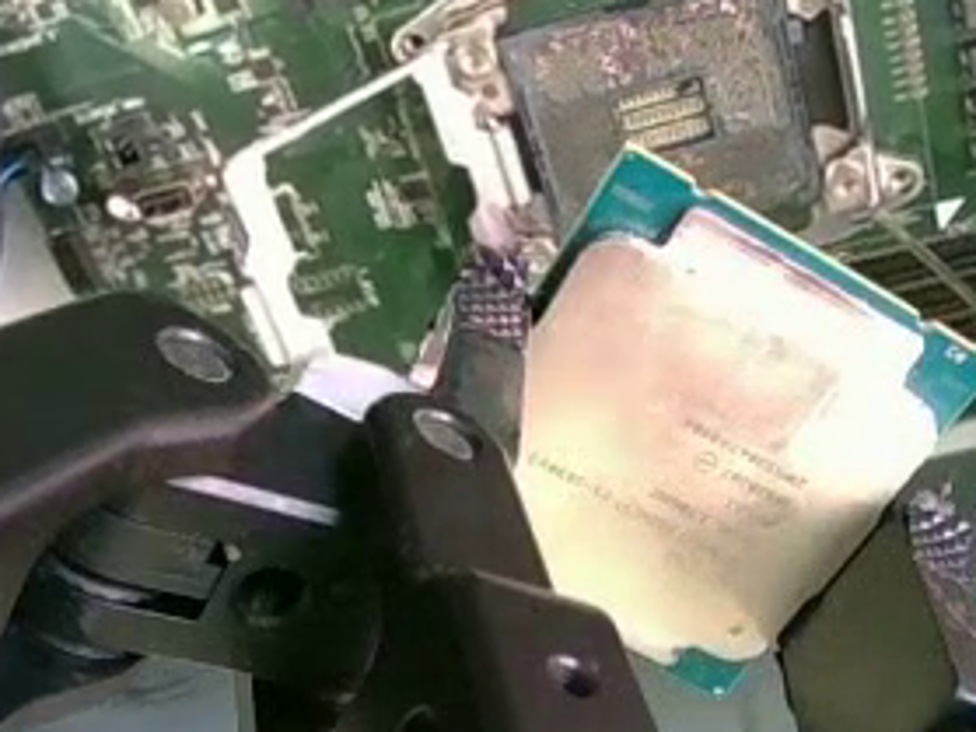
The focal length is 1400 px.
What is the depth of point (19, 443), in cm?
8.7
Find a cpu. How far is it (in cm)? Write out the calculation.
Pixel: (736, 432)
Edge pixels: (527, 329), (866, 532)
Size in the image = √((866 - 527)² + (532 - 329)²) = 395 px
True size ≈ 4.0 cm
Distance from the camera = focal length · true size / size in the image = 1400 · 4.0 / 395 = 14.2 cm
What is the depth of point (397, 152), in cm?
30.4
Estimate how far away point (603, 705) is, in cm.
8.5
